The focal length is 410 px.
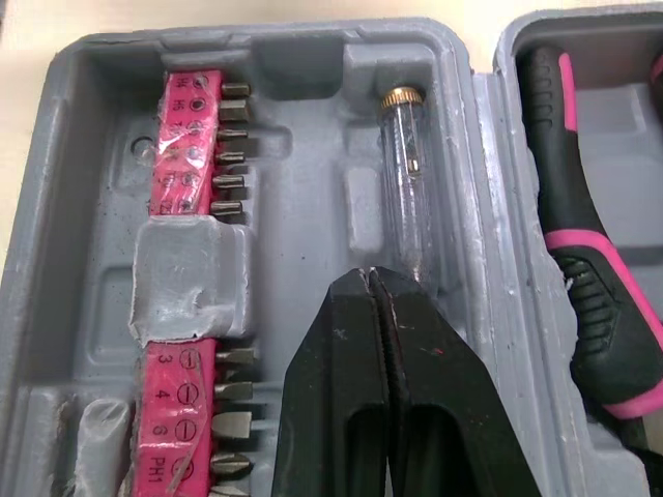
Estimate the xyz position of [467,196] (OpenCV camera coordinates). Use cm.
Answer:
(3.3, -1.3, 10.0)

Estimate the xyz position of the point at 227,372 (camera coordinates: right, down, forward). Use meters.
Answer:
(-0.026, 0.030, 0.099)

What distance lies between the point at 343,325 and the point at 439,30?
0.09 m

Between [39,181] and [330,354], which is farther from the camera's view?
[39,181]

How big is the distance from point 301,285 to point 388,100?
0.188 ft

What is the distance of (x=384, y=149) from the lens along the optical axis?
0.11 metres

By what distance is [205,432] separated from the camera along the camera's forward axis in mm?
91

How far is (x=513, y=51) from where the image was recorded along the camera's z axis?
0.366 ft

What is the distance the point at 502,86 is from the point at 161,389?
0.12 metres

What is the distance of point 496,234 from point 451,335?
0.04 meters

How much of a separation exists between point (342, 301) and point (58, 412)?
0.246 feet

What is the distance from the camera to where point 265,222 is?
0.11m

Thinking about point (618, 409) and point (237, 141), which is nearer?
point (618, 409)

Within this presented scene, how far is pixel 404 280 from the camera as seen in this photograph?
9.2cm

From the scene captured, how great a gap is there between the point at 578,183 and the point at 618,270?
24 mm

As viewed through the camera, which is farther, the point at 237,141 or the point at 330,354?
the point at 237,141

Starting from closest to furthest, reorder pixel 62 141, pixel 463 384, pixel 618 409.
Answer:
pixel 463 384, pixel 618 409, pixel 62 141

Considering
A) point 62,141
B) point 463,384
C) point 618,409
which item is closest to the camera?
point 463,384

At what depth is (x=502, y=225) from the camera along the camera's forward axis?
98mm

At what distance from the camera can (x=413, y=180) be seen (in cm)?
10.8

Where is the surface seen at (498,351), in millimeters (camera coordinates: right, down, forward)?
(37, 23, 90)

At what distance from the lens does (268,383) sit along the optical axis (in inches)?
3.96

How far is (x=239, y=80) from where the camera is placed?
0.12 meters
